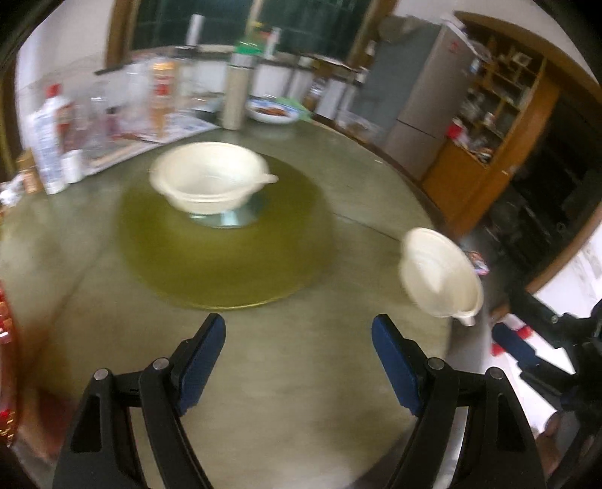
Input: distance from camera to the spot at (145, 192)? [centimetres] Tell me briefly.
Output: The camera sees the spot at (145, 192) at a depth of 28.4 centimetres.
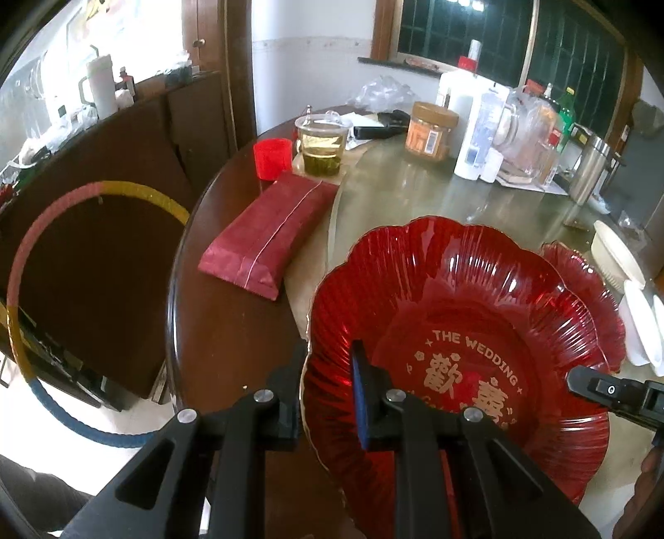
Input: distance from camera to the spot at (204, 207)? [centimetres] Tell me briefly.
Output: The camera sees the spot at (204, 207) at a depth of 29.1 centimetres.
